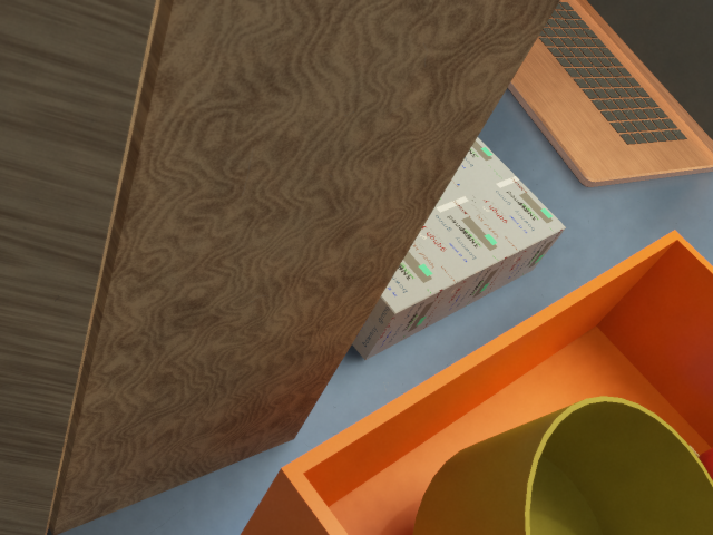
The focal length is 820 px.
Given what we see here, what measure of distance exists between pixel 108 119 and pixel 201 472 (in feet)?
1.037

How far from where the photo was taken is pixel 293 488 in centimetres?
38.8

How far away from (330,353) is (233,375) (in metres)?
0.066

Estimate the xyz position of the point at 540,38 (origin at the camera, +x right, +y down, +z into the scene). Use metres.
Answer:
(0.226, -0.281, 1.004)

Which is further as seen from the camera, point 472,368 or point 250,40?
point 472,368

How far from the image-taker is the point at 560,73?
3.176 ft

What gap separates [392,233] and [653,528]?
27.8cm

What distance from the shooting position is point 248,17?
9.07 inches

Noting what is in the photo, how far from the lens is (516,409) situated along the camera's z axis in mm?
622

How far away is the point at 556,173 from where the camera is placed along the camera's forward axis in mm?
851

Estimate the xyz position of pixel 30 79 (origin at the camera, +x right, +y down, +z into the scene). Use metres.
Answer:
(-0.085, -0.049, 0.218)

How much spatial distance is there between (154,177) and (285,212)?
0.068m

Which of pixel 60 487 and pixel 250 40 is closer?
pixel 250 40

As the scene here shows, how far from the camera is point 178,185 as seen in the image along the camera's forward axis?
27.3cm

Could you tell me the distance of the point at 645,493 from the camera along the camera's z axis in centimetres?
51.0

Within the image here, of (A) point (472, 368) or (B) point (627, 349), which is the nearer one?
(A) point (472, 368)

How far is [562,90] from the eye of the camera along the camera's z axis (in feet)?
3.089

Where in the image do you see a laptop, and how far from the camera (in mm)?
(679, 79), 1016 mm
